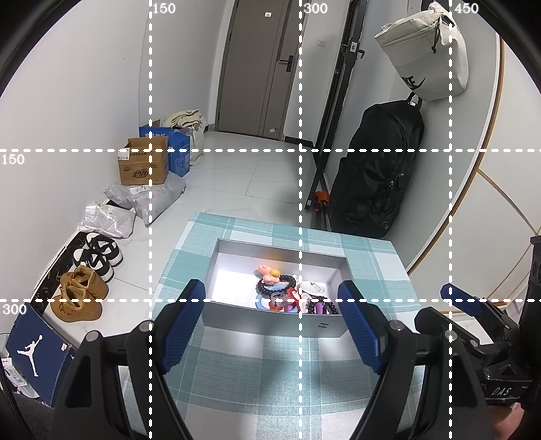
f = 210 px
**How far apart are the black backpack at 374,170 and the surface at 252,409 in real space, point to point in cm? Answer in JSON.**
{"answer_cm": 53.9}

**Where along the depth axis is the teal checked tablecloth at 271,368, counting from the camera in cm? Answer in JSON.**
{"answer_cm": 20.2}

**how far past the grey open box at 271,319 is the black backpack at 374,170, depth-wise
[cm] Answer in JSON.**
{"answer_cm": 25.7}

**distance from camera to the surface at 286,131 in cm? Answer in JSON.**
{"answer_cm": 230.3}

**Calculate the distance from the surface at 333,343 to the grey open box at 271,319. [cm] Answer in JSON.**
{"answer_cm": 10.2}

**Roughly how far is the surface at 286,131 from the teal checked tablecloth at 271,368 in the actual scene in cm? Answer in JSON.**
{"answer_cm": 250.9}

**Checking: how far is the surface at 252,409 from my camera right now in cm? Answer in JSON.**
{"answer_cm": 15.9}

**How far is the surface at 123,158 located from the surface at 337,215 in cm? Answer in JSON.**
{"answer_cm": 103.1}

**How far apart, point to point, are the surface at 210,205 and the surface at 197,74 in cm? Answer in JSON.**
{"answer_cm": 145.4}

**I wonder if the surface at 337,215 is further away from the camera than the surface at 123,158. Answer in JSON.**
{"answer": false}

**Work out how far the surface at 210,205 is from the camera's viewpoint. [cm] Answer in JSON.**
{"answer_cm": 113.8}

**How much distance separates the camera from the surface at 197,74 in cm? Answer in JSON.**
{"answer_cm": 150.1}

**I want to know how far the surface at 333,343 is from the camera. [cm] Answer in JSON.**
{"answer_cm": 23.7}

